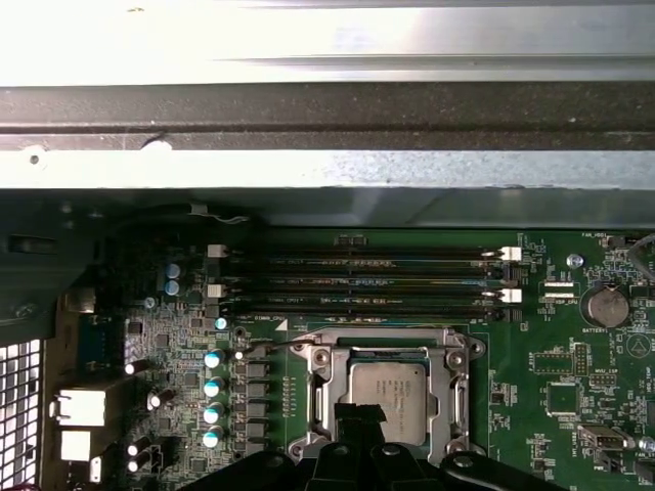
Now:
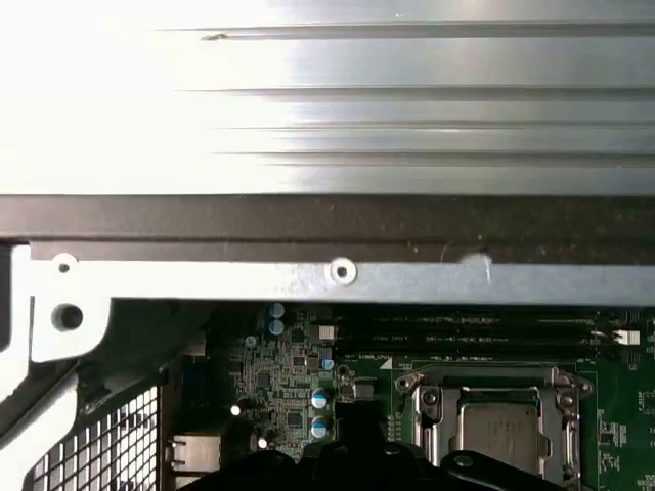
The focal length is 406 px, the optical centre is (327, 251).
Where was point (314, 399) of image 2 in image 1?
[207, 358]
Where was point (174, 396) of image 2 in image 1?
[64, 353]
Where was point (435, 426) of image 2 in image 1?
[325, 385]
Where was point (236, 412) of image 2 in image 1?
[130, 371]
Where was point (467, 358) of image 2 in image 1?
[361, 319]
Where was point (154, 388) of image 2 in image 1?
[35, 341]
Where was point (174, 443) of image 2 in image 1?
[60, 397]
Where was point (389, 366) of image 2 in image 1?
[284, 328]
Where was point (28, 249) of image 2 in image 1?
out of view
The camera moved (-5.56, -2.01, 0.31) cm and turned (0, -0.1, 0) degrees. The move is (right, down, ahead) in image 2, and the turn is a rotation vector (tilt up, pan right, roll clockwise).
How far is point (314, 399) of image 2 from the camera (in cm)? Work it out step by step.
Match in image 1: (207, 358)
Lens distortion: small
With the camera's turn undone = (207, 358) rotated by (0, 0.1, 0) degrees = (208, 358)
Disparity in x = 208 - 314 = -106 px
Pixels from centre = 208 - 327 = -119 px
Depth = (focal length * move right - pixels from centre * move ahead) / disparity = (406 * (-5.56) - (-119) * 0.31) / (-106) = (-2257.36 - (-36.89)) / (-106) = -2220.47 / (-106) = 20.9 cm
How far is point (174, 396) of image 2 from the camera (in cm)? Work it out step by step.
Match in image 1: (64, 353)
Lens distortion: small
With the camera's turn undone = (64, 353) rotated by (0, 0.1, 0) degrees = (65, 353)
Disparity in x = 65 - 174 = -109 px
Pixels from centre = 65 - 327 = -262 px
Depth = (focal length * move right - pixels from centre * move ahead) / disparity = (406 * (-5.56) - (-262) * 0.31) / (-109) = (-2257.36 - (-81.22)) / (-109) = -2176.14 / (-109) = 20.0 cm
